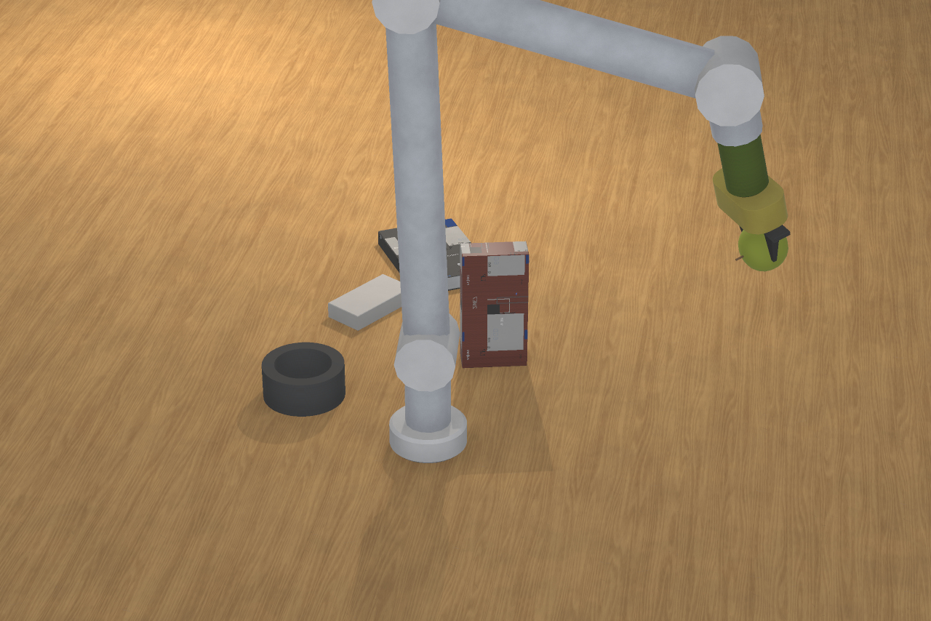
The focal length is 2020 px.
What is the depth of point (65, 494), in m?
2.482
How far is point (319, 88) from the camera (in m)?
3.551
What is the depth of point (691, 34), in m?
3.767
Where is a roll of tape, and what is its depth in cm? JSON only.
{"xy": [303, 379], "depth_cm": 262.2}
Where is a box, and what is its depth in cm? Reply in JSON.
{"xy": [366, 302], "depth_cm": 284.4}
